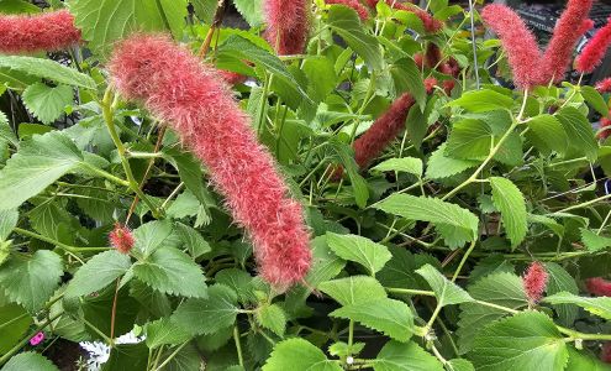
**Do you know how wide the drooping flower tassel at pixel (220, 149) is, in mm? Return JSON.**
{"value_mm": 17}

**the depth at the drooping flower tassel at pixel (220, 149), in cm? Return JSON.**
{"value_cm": 24.5}

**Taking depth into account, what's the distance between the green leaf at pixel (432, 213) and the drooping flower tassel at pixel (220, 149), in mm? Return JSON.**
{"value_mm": 104}

